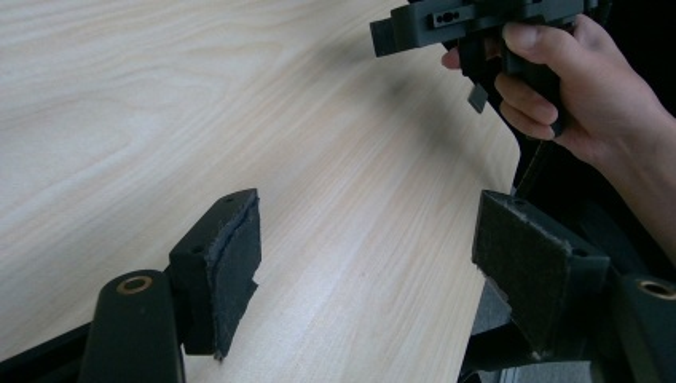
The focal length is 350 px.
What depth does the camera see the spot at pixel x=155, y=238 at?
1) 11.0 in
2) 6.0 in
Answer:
2
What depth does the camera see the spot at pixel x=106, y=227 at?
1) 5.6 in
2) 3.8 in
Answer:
1
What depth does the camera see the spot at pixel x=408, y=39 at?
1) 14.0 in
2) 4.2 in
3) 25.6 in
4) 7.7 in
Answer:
4
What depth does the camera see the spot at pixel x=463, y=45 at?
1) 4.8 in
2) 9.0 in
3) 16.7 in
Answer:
2
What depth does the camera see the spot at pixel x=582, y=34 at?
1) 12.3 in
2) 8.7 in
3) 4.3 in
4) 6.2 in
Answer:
2
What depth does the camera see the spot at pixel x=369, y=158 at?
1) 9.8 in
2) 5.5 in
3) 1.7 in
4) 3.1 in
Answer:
1
